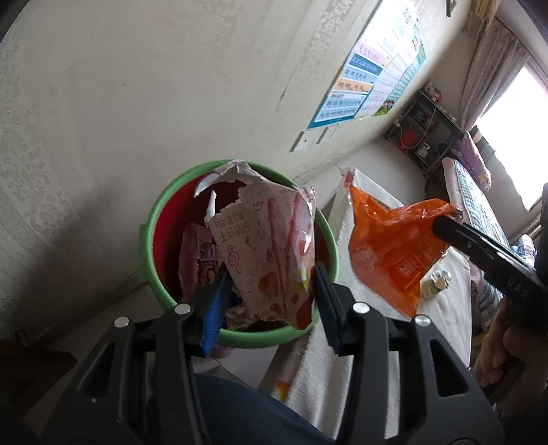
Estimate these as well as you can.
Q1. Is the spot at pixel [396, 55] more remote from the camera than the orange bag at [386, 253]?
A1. Yep

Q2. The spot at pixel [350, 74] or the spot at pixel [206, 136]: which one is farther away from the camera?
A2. Comparing how far the spot at pixel [350, 74] and the spot at pixel [206, 136] are from the camera, the farther is the spot at pixel [350, 74].

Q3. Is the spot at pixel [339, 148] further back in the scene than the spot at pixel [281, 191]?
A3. Yep

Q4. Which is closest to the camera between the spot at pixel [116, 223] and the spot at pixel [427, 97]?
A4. For the spot at pixel [116, 223] versus the spot at pixel [427, 97], closer to the camera is the spot at pixel [116, 223].

